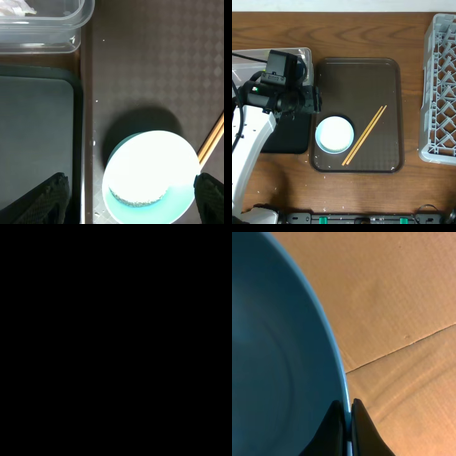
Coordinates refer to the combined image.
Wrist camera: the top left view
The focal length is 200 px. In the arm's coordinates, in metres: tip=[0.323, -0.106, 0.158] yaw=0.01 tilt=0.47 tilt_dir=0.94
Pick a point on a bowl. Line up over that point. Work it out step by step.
Bowl: at (147, 162)
Where the gripper would land: (91, 128)
Error right in the image: about 0.074 m
Error up in the image: about -0.048 m
Image right, in the arm's axes = (cos(yaw), sin(yaw)) = (cos(0.01), sin(0.01)) = (1.000, 0.010)
Image up, in the arm's axes = (-sin(yaw), cos(yaw)) = (-0.010, 1.000)
Move = error right * image right + error up * image up = 0.074 * (1.000, 0.010) + (-0.048) * (-0.010, 1.000) = (0.074, -0.047) m
Target = tip + move = (0.323, -0.106) + (0.074, -0.047) = (0.397, -0.153) m
Length of the move = sqrt(0.074^2 + (-0.047)^2) = 0.088 m
Lined up before moving (within 0.02 m)? 0.088 >= 0.02, so no
